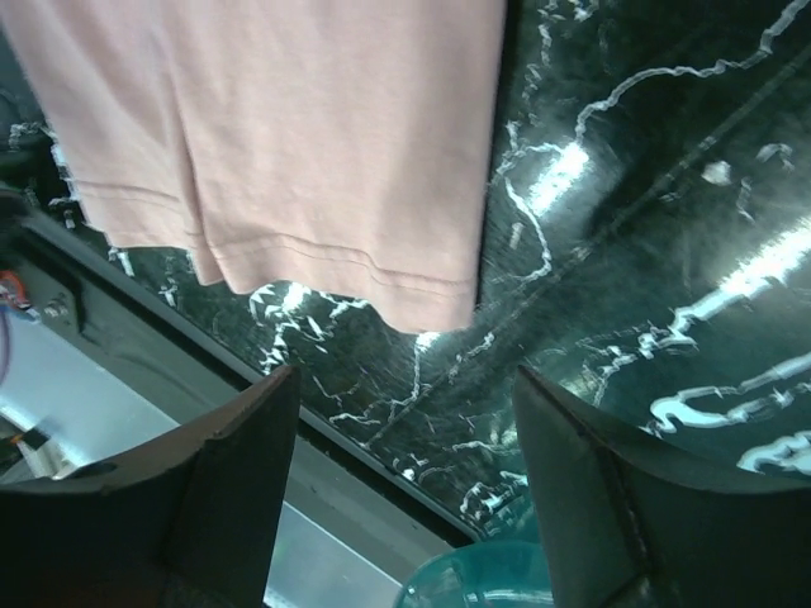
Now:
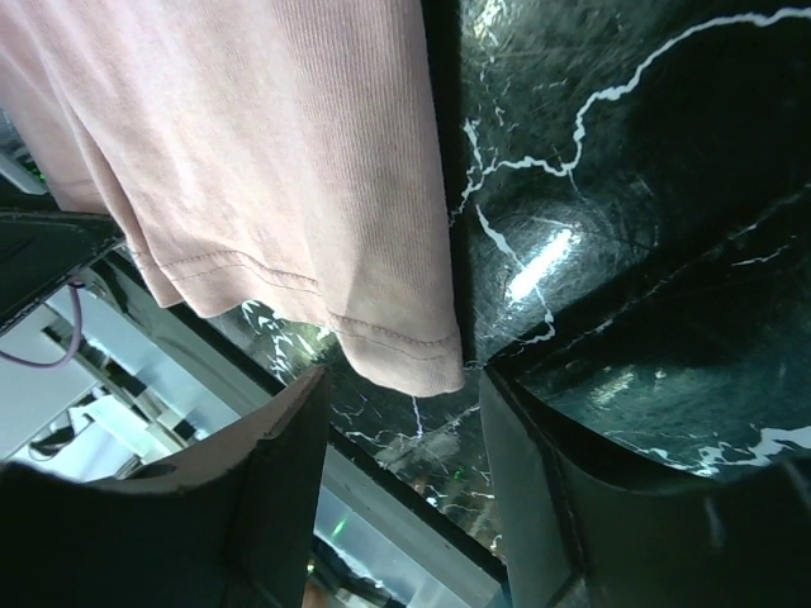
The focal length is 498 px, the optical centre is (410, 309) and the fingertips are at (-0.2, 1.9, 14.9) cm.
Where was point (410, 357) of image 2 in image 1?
[442, 297]
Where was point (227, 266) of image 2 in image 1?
[269, 248]
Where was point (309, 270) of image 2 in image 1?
[357, 241]
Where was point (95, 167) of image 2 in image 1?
[179, 159]
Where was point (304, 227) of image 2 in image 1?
[374, 199]
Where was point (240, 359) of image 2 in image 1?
[217, 363]
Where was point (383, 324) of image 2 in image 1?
[424, 273]
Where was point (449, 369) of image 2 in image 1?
[467, 306]
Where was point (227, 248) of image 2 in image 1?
[274, 232]
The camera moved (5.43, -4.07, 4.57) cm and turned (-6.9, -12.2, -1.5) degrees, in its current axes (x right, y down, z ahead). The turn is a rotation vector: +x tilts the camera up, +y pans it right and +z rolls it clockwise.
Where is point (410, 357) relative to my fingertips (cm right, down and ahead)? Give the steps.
Same point in image 1: (442, 297)
Lens distortion: small
With the camera's turn undone = (442, 297) rotated by (6.9, 12.2, 1.5) degrees = (554, 237)
Shift in x = 554 - 410 = 144 px
Pixels from centre = 554 - 410 = 144 px
Depth = (focal length * move right - pixels from centre * move ahead) / shift = (498 * 5.43 - 144 * 4.57) / 144 = (2704.14 - 658.08) / 144 = 2046.06 / 144 = 14.2 cm
Right of the camera = (x - centre x) * depth / focal length = (410 - 410) * 14.2 / 498 = 0.0 cm
Down from the camera = (y - centre y) * depth / focal length = (357 - 309) * 14.2 / 498 = 1.4 cm
From the fingertips = (right, down, depth) - fingertips = (0.0, 1.4, 14.2) - (-0.2, 1.9, 14.9) = (0.2, -0.5, -0.7) cm
Between the fingers? yes
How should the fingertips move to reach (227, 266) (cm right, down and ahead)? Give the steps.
Same point in image 1: (269, 248)
Lens distortion: small
With the camera's turn undone = (269, 248) rotated by (6.9, 12.2, 1.5) degrees = (379, 187)
Shift in x = 379 - 227 = 152 px
Pixels from centre = 379 - 410 = -31 px
Depth = (focal length * move right - pixels from centre * move ahead) / shift = (498 * 5.43 - (-31) * 4.57) / 152 = (2704.14 - (-141.67)) / 152 = 2845.81 / 152 = 18.7 cm
Right of the camera = (x - centre x) * depth / focal length = (227 - 410) * 18.7 / 498 = -6.9 cm
Down from the camera = (y - centre y) * depth / focal length = (266 - 309) * 18.7 / 498 = -1.6 cm
From the fingertips = (right, down, depth) - fingertips = (-6.9, -1.6, 18.7) - (-0.2, 1.9, 14.9) = (-6.7, -3.5, 3.8) cm
Between the fingers? no
